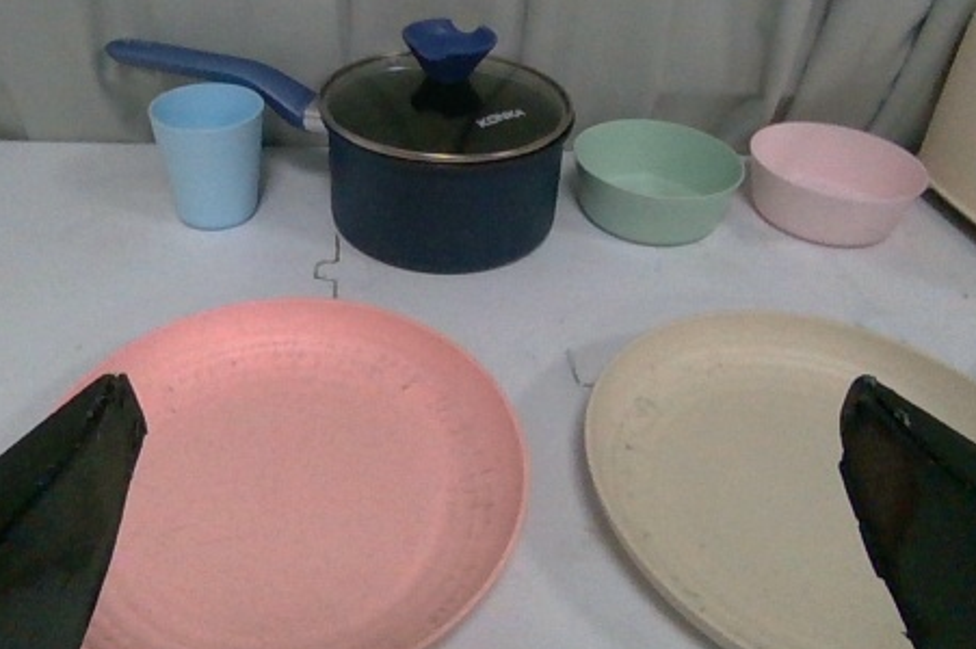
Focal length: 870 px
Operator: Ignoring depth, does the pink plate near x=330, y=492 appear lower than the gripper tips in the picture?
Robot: Yes.
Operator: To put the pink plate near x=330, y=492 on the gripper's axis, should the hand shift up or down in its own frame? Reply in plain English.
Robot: For pointing at the pink plate near x=330, y=492, the required vertical shift in the end effector's frame is down.
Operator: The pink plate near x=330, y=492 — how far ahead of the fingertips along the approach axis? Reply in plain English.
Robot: In the gripper's forward direction, the gap from the tips to the pink plate near x=330, y=492 measures 8.2 in.
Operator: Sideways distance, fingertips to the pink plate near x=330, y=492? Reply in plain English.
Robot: The side-to-side move that centers the gripper on the pink plate near x=330, y=492 is 1.5 in to the left.
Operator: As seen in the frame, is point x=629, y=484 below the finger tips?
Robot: Yes.
